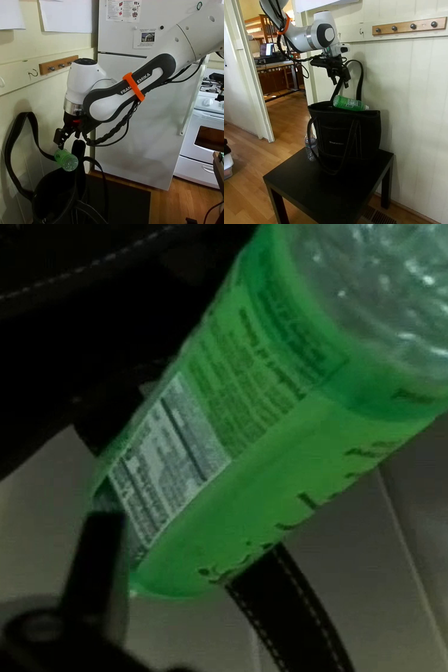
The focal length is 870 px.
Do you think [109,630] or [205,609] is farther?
[205,609]

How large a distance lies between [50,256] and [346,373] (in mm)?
116

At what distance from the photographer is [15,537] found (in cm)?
52.6

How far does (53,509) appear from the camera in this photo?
1.785ft

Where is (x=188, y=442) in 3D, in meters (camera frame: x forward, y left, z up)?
(0.251, 0.010, 0.002)

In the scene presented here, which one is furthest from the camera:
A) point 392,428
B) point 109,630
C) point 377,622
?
point 377,622

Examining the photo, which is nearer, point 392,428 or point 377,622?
point 392,428

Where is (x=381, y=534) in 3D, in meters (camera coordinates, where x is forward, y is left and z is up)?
(0.466, -0.083, -0.046)

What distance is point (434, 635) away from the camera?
0.402 meters

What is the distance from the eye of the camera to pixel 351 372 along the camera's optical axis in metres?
0.201

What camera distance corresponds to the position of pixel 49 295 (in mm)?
261

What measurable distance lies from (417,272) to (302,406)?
43 mm

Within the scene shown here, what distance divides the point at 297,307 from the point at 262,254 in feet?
0.062

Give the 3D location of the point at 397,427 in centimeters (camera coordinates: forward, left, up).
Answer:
(21.6, -4.2, 0.5)

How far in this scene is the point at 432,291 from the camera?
0.212m

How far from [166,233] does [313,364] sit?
2.98 inches

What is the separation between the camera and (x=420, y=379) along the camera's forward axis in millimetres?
201

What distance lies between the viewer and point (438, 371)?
203 mm

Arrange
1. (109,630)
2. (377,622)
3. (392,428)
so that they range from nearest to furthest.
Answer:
1. (109,630)
2. (392,428)
3. (377,622)

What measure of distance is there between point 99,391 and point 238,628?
0.542ft

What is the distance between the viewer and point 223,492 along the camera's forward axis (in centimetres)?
25.0

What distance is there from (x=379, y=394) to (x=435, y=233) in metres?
0.047
